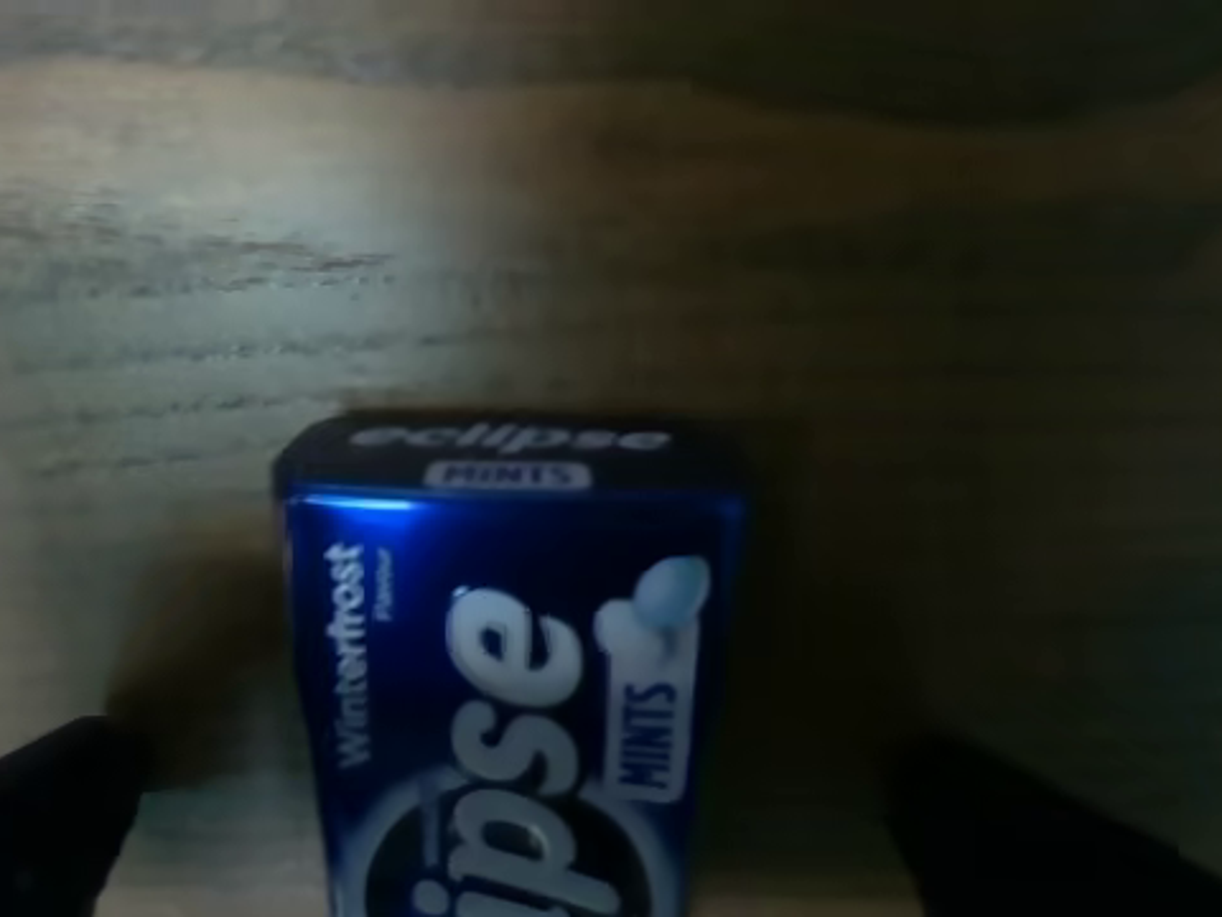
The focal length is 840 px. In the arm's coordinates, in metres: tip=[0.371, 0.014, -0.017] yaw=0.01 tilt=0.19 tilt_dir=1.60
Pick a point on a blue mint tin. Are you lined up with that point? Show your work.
Blue mint tin: at (515, 648)
Going straight down, the gripper lands at: (525, 722)
Error right in the picture ≈ -0.002 m
Error up in the picture ≈ 0.026 m
Picture right, in the arm's axes = (cos(yaw), sin(yaw)) = (cos(0.01), sin(0.01)) = (1.000, 0.010)
Picture up, in the arm's axes = (-sin(yaw), cos(yaw)) = (-0.010, 1.000)
Move = error right · picture right + error up · picture up = -0.002 · (1.000, 0.010) + 0.026 · (-0.010, 1.000) = (-0.002, 0.026) m
New position = tip + move = (0.371, 0.014) + (-0.002, 0.026) = (0.369, 0.040) m
Length of the move = √((-0.002)² + 0.026²) = 0.026 m
Lined up (within 0.02 m)? 0.026 ≥ 0.02, so no
